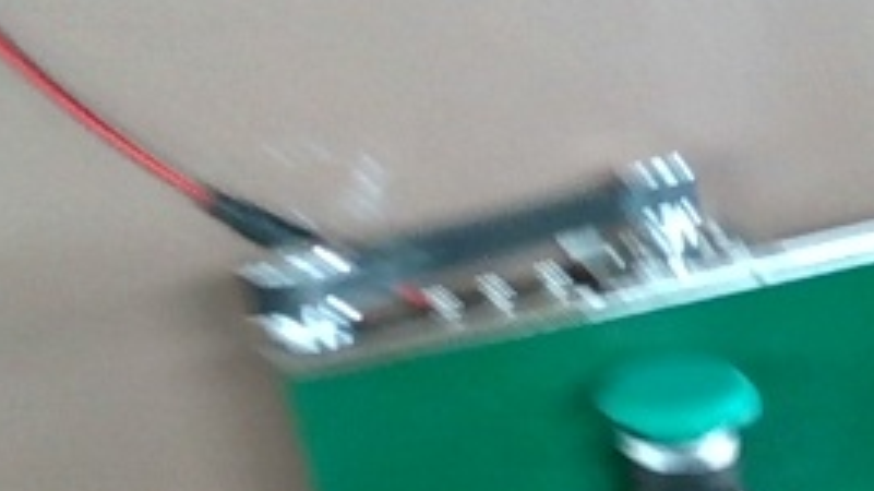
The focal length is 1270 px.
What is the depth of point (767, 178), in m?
0.40
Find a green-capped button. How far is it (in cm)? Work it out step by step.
Pixel: (669, 397)
Edges: (597, 397), (757, 397)
Span in the image = 757 - 597 = 160 px
Physical span ≈ 4.2 cm
Depth = focal length * physical span / span in the image = 1270 * 4.2 / 160 = 33.3 cm
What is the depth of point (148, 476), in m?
0.38
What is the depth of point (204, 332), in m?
0.38
